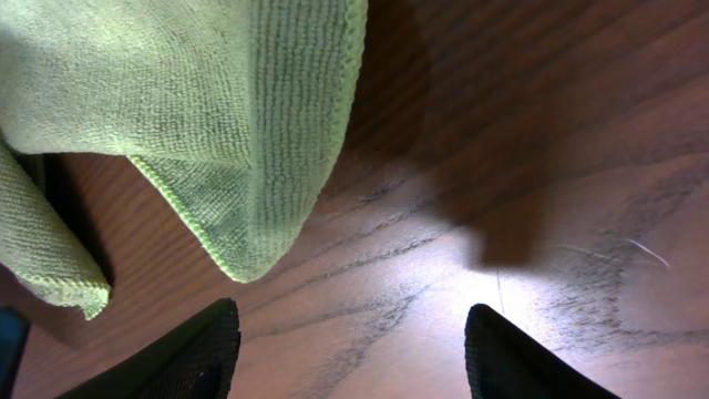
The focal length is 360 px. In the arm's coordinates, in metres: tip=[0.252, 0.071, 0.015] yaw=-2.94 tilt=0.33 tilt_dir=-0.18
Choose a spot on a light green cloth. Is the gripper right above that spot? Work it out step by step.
Light green cloth: pixel (201, 87)
Spot straight below the gripper: (378, 276)
Offset right in the image ≈ -0.060 m
Offset up in the image ≈ 0.061 m
Image right, in the arm's axes = (cos(yaw), sin(yaw)) = (cos(-2.94), sin(-2.94)) = (-0.980, -0.200)
Image up, in the arm's axes = (-sin(yaw), cos(yaw)) = (0.200, -0.980)
Move = offset right × image right + offset up × image up = -0.060 × (-0.980, -0.200) + 0.061 × (0.200, -0.980) = (0.071, -0.048) m
Goal = tip + move = (0.252, 0.071) + (0.071, -0.048) = (0.323, 0.023) m
Distance to move = √(0.071² + (-0.048)²) = 0.086 m
Lined up (within 0.02 m)? 0.086 ≥ 0.02, so no
